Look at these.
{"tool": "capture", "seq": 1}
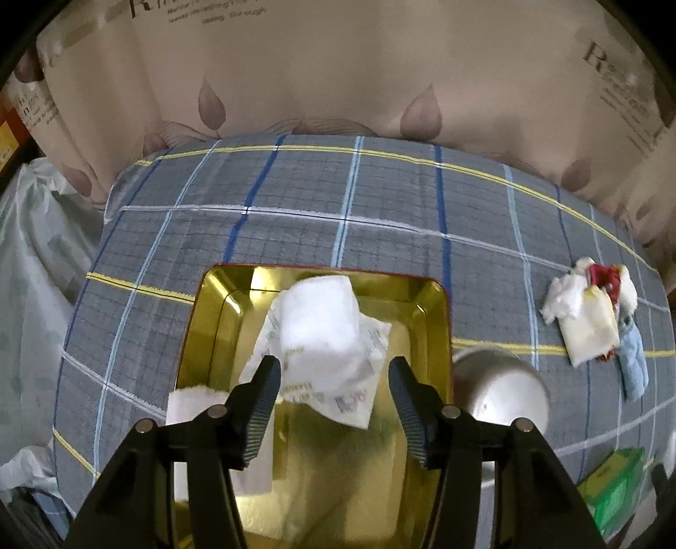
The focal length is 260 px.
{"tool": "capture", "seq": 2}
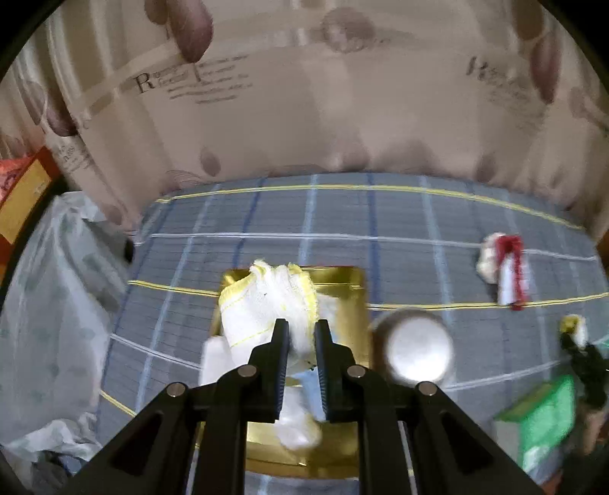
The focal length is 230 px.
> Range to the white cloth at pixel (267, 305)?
approx. 5.8 inches
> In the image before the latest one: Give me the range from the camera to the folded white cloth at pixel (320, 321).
approx. 6.4 inches
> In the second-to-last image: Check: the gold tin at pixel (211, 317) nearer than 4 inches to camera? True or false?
false
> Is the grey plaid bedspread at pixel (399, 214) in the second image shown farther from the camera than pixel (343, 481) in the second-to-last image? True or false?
true
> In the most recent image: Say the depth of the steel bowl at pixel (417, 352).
approx. 8.3 inches
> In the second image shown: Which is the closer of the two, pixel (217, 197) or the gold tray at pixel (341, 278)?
the gold tray at pixel (341, 278)
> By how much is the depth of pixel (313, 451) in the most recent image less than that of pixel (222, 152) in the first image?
3.9 inches
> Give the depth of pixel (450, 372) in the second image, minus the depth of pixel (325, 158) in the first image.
-2.4 inches
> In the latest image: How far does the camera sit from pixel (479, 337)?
approx. 9.3 inches
